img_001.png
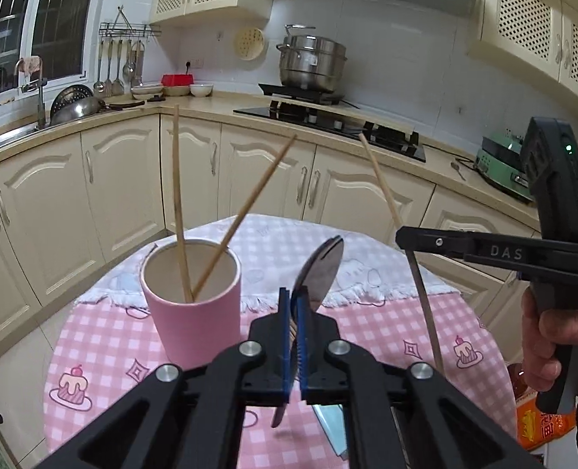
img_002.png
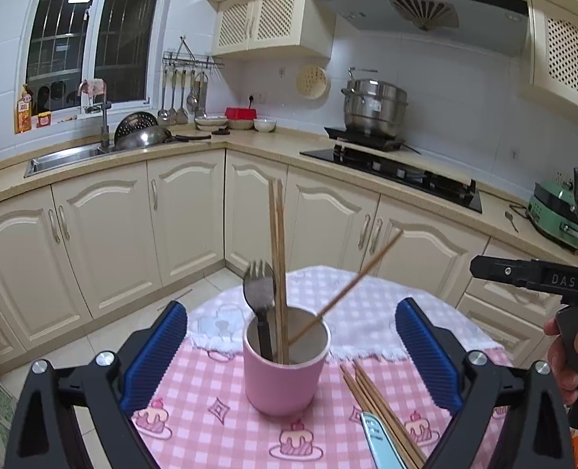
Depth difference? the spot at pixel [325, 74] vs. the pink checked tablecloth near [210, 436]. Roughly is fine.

Around 115 cm deeper.

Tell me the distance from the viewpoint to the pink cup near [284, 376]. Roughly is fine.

Around 20 cm.

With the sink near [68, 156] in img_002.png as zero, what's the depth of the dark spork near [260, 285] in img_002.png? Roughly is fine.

My estimate is -63 cm.

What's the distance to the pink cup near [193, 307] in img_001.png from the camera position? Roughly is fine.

It's about 17 cm away.

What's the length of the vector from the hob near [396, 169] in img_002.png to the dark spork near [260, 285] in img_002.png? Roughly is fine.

Best guess: 84 cm.

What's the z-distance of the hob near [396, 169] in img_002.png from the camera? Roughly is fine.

91 cm from the camera.

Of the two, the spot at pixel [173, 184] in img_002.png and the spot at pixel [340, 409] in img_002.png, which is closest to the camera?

The spot at pixel [340, 409] in img_002.png, by the look of it.

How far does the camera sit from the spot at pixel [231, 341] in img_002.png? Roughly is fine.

Around 34 cm.

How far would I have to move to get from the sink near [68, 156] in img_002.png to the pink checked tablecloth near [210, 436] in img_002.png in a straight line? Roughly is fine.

~128 cm

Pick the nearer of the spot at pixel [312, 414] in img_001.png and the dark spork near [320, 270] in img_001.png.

It looks like the dark spork near [320, 270] in img_001.png is nearer.

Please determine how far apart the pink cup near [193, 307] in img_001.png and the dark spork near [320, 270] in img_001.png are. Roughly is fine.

9 cm or so.

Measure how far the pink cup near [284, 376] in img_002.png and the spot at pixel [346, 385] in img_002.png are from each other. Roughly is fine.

That's roughly 13 cm.

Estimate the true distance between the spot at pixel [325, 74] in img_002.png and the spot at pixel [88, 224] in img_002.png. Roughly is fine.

It comes to 146 cm.

